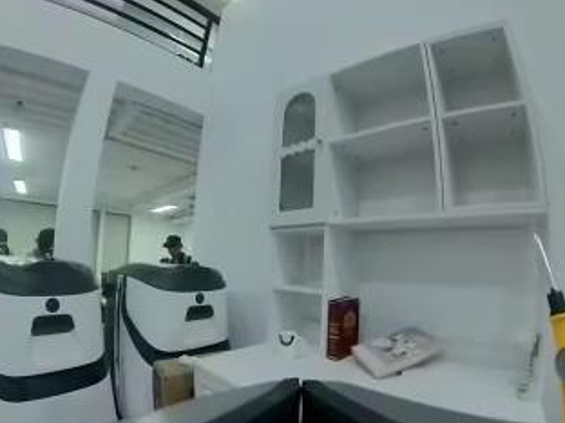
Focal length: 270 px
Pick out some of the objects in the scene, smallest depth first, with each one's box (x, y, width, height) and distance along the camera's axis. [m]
- white book: [351, 327, 89, 51], 0.863 m
- brown cardboard box: [152, 360, 42, 49], 0.918 m
- white mug: [277, 331, 31, 27], 0.949 m
- dark red book: [326, 296, 34, 64], 1.000 m
- white shelf cabinet: [270, 25, 277, 369], 1.051 m

